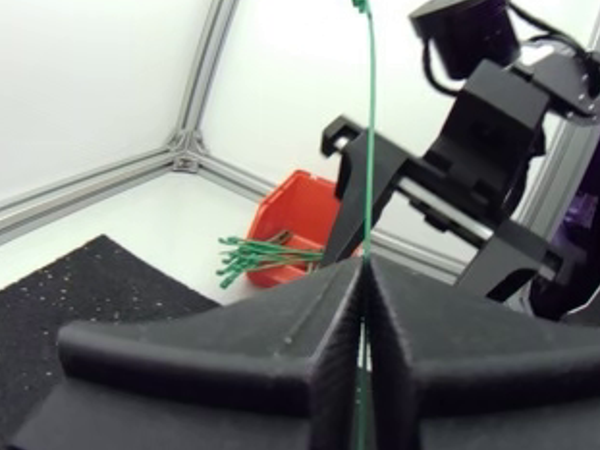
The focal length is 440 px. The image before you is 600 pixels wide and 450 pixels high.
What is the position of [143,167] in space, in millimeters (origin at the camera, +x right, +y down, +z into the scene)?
(-295, -98, 782)

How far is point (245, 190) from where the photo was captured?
897mm

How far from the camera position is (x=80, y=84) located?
1.897 ft

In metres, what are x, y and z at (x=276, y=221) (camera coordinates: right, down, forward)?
(-0.037, -0.006, 0.696)

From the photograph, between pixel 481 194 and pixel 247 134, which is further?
pixel 247 134

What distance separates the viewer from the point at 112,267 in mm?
534

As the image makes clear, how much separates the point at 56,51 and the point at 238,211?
1.456 ft

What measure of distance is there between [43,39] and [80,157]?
0.736 ft

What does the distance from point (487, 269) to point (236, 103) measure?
0.753m

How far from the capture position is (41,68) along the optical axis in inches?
19.30

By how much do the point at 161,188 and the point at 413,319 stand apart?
0.801 metres

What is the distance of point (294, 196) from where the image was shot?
76.0 cm

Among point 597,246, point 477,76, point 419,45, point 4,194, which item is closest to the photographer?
point 477,76

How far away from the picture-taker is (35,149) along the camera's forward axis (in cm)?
54.8

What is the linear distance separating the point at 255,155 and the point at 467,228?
0.715 m

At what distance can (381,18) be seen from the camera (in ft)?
2.393

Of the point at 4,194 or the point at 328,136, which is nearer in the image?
the point at 328,136

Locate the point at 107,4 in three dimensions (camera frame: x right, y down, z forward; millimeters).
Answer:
(-297, -305, 542)

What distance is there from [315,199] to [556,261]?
55.6 cm

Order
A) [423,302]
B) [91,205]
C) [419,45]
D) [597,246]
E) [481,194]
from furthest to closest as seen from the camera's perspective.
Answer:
[597,246] → [419,45] → [91,205] → [481,194] → [423,302]

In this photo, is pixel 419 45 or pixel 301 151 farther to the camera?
pixel 301 151

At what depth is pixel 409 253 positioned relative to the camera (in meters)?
0.831

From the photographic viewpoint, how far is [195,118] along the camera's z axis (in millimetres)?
884
